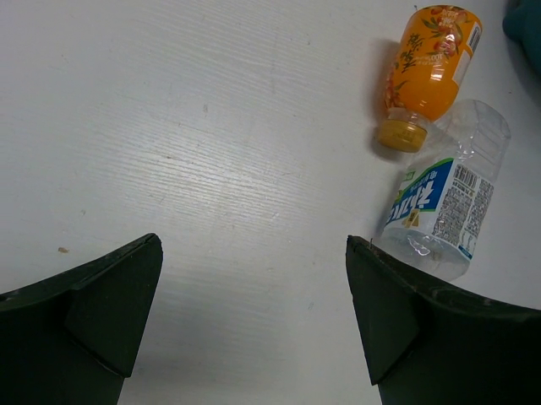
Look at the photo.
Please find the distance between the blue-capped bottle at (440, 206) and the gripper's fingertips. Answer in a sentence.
The separation between the fingertips and the blue-capped bottle at (440, 206) measures 18.6 centimetres.
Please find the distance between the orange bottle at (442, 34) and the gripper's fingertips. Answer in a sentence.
The separation between the fingertips and the orange bottle at (442, 34) measures 25.3 centimetres.
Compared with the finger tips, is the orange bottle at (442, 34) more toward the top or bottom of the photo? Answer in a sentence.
The orange bottle at (442, 34) is nearer the top of the photo than the finger tips.
